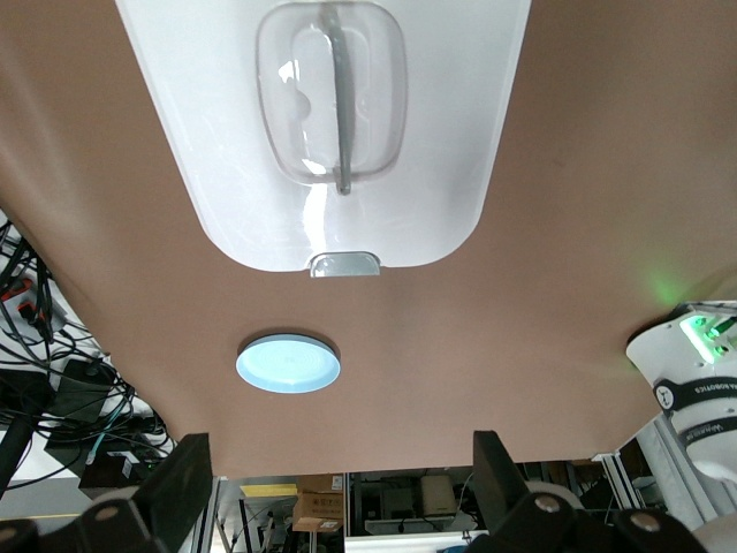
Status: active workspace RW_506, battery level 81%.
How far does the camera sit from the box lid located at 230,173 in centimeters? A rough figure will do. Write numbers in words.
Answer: thirty-four centimetres
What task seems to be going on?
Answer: The robot seems to be handling a lid and a small round object on a brown table.
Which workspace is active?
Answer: The active workspace is RW_506.
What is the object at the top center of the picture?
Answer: A white lid with a clear handle
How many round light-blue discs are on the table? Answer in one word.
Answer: One
